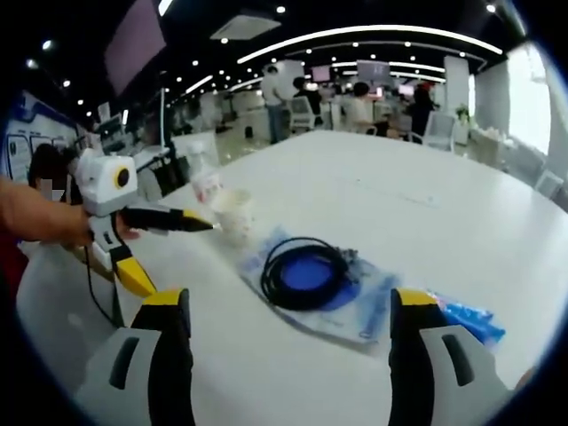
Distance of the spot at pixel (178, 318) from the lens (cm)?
6.7
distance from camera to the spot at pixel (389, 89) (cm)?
242.9
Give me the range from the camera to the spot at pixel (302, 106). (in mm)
2627
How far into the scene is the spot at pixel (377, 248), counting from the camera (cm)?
27.4
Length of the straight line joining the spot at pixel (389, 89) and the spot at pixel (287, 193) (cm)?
335.6
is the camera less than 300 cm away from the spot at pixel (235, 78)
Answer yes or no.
No
